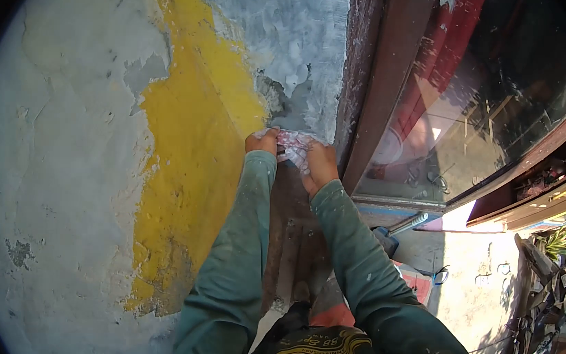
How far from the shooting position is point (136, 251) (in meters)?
0.200

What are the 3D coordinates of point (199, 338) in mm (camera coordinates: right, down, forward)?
(-113, 210, 204)

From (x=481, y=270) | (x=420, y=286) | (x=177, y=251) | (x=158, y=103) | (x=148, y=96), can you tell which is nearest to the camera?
(x=148, y=96)

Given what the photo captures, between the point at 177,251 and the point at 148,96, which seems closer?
the point at 148,96

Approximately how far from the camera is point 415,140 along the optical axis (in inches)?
57.98

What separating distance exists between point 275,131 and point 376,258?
298 millimetres

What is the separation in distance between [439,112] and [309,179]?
2080mm

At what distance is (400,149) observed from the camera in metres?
1.041

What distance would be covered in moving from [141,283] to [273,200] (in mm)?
771

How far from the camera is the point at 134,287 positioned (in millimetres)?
187

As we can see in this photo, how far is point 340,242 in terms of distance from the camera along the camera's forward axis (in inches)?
12.73

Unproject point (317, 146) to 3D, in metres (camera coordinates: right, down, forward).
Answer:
(0.062, -0.054, 0.372)

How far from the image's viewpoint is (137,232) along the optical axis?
8.10 inches

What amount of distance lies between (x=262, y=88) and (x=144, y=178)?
0.826ft

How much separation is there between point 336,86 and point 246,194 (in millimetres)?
238

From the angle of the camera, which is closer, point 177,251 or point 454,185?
point 177,251

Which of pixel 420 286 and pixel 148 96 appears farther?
pixel 420 286

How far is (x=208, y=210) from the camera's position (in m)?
0.388

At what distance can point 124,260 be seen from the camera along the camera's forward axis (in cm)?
17.9

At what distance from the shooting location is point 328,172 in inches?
13.85

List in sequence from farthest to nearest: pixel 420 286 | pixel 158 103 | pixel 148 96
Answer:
pixel 420 286
pixel 158 103
pixel 148 96

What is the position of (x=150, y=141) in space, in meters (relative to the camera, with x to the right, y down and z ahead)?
(-0.163, -0.046, 0.223)

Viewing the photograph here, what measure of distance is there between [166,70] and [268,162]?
22.4 centimetres
